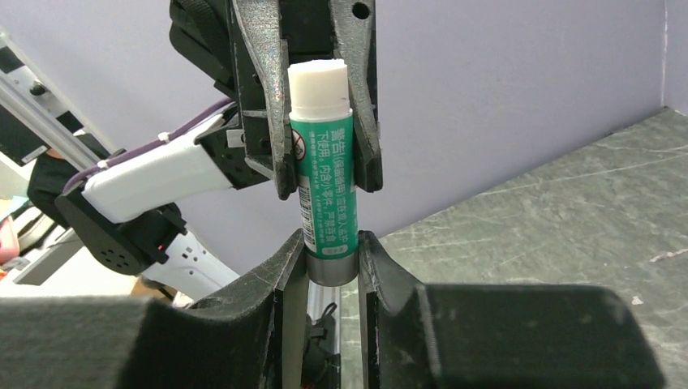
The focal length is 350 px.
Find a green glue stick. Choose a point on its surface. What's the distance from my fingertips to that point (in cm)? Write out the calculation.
Where the fingertips would meet: at (336, 237), depth ~ 14.9 cm
Green glue stick: at (321, 117), depth ~ 10.2 cm
Ahead = object depth - fingertip depth = 10.2 - 14.9 = -4.7 cm
Right of the fingertips ~ -0.3 cm
Down from the fingertips ~ -4.0 cm
Distance = sqrt(ahead**2 + right**2 + down**2) = sqrt((-4.7)**2 + (-0.3)**2 + (-4.0)**2) = 6.2 cm
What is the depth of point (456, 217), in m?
0.721
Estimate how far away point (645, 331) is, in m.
0.411
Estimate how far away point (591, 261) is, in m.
0.507
